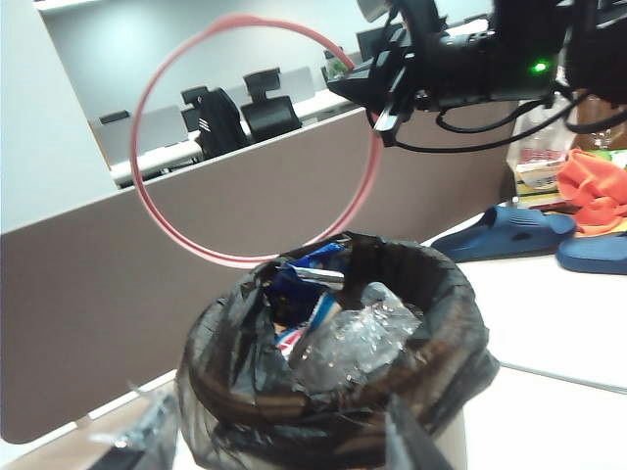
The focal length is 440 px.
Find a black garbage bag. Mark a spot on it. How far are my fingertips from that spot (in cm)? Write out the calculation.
Where the fingertips would meet: pixel (278, 414), depth ≈ 9.5 cm
Black garbage bag: pixel (249, 415), depth ≈ 29.7 cm
Forward = object depth - fingertip depth = 29.7 - 9.5 = 20.2 cm
Right of the fingertips ≈ -3.9 cm
Down from the fingertips ≈ 8.2 cm
Total distance = √(forward² + right² + down²) = √(20.2² + (-3.9)² + 8.2²) = 22.1 cm
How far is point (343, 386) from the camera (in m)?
0.287
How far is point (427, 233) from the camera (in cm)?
100.0
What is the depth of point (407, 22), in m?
0.364
